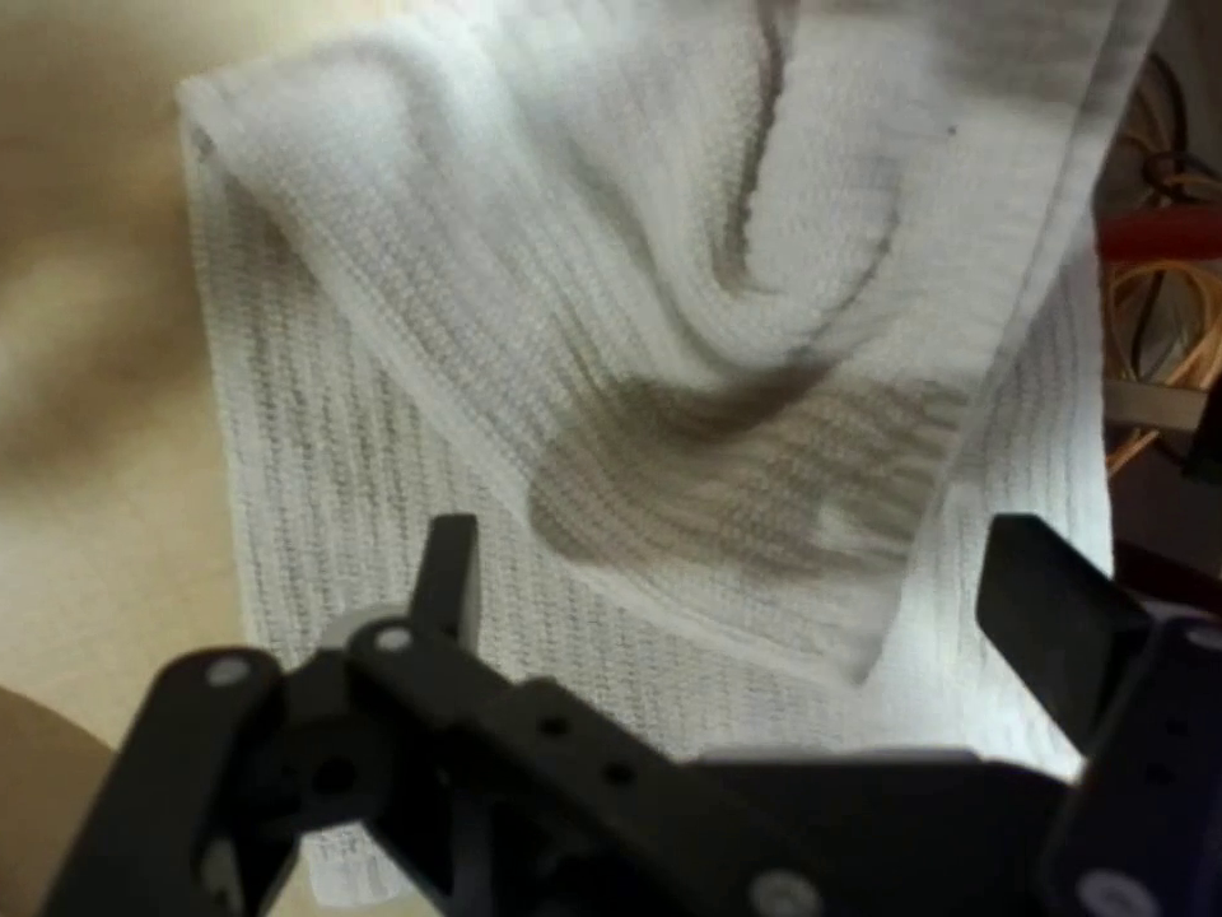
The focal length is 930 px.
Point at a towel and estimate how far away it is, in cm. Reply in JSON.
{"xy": [607, 294], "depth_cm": 19.0}
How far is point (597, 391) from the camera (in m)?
0.19
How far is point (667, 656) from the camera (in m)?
0.23
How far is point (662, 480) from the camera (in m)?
0.19
